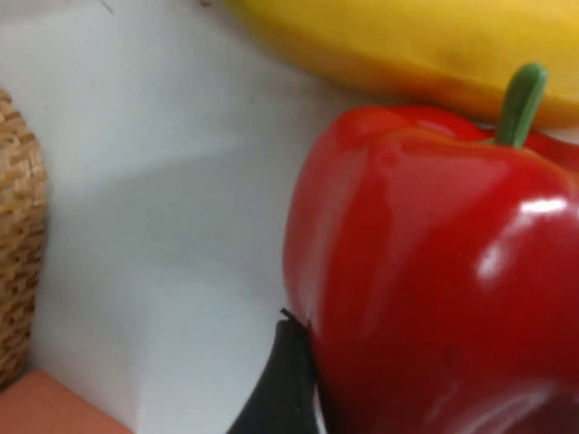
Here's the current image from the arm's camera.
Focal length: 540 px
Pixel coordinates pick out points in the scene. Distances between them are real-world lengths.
Measure the straight-line distance from the point at (321, 375) to the point at (256, 18).
Answer: Going straight from the point at (321, 375) to the point at (256, 18) covers 7.6 cm.
Measure the straight-line distance from the point at (312, 388) to the point at (509, 395).
Answer: Going straight from the point at (312, 388) to the point at (509, 395) covers 2.8 cm.
Measure the straight-line distance from the point at (378, 266) to the point at (243, 417).
Answer: Going straight from the point at (378, 266) to the point at (243, 417) covers 2.9 cm.
Estimate depth: the point at (378, 266).
Answer: The z-distance from the camera to the point at (378, 266) is 7.8 cm.
